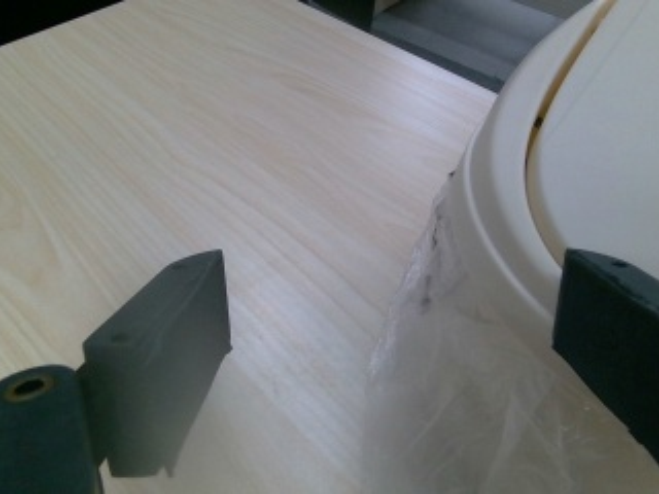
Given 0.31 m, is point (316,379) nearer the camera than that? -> yep
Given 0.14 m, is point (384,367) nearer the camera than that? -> nope
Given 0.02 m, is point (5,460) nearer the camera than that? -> nope
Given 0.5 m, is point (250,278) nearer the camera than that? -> yep
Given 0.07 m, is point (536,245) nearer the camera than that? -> nope
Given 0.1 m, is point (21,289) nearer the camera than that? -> nope
